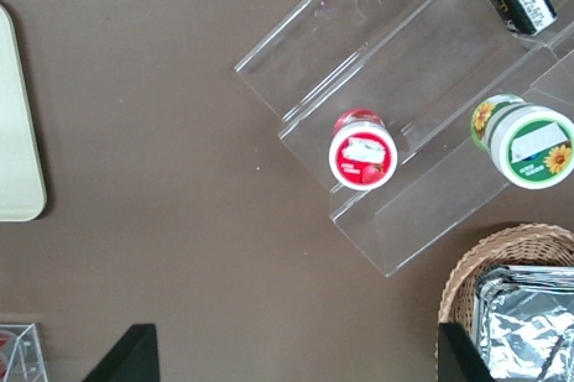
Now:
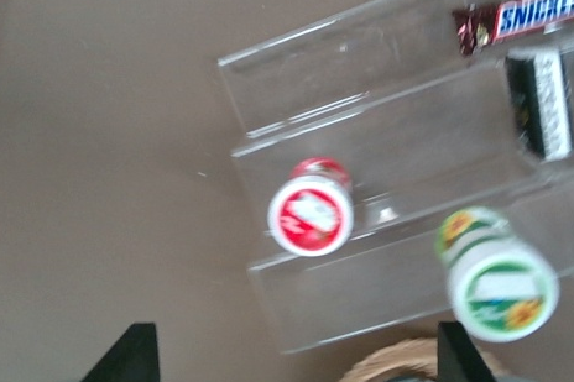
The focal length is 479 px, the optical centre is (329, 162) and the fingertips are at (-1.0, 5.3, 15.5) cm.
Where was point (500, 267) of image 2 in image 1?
[525, 128]
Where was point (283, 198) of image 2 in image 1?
[336, 150]
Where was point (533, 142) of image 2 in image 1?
[519, 24]
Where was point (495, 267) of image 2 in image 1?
[521, 130]
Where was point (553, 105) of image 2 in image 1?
out of view
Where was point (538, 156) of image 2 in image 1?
[529, 33]
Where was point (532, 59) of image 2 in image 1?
out of view
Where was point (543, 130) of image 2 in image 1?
[524, 9]
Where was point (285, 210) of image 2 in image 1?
[341, 159]
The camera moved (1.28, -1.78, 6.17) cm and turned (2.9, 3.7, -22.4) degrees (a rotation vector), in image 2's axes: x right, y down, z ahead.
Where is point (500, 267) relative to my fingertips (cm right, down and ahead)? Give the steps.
Match in image 1: (525, 128)
Lens distortion: small
Without the rotation = (525, 128) rotated by (-2.9, -3.7, 22.4) degrees = (484, 222)
Shift in y = 222 - 267 = -45 px
Pixels from centre = 222 - 162 = 60 px
Depth = (focal length · move down - pixels from centre · move ahead) / shift = (479 · (-1.78) - 60 · 6.17) / (-45) = (-852.62 - 370.2) / (-45) = -1222.82 / (-45) = 27.2 cm
Right of the camera = (x - centre x) · depth / focal length = (500 - 329) · 27.2 / 479 = 9.7 cm
Down from the camera = (y - centre y) · depth / focal length = (267 - 162) · 27.2 / 479 = 6.0 cm
From the fingertips = (right, down, depth) - fingertips = (9.7, 6.0, 27.2) - (-1.0, 5.3, 15.5) = (10.7, 0.7, 11.7) cm
Is that point where the fingertips would close? no
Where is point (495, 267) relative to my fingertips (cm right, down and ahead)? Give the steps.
Match in image 1: (521, 130)
Lens distortion: small
Without the rotation = (521, 130) rotated by (-2.9, -3.7, 22.4) degrees = (480, 222)
Shift in y = 222 - 267 = -45 px
Pixels from centre = 222 - 162 = 60 px
Depth = (focal length · move down - pixels from centre · move ahead) / shift = (479 · (-1.78) - 60 · 6.17) / (-45) = (-852.62 - 370.2) / (-45) = -1222.82 / (-45) = 27.2 cm
Right of the camera = (x - centre x) · depth / focal length = (495 - 329) · 27.2 / 479 = 9.4 cm
Down from the camera = (y - centre y) · depth / focal length = (267 - 162) · 27.2 / 479 = 6.0 cm
From the fingertips = (right, down, depth) - fingertips = (9.4, 6.0, 27.2) - (-1.0, 5.3, 15.5) = (10.4, 0.7, 11.7) cm
Is that point where the fingertips would close? no
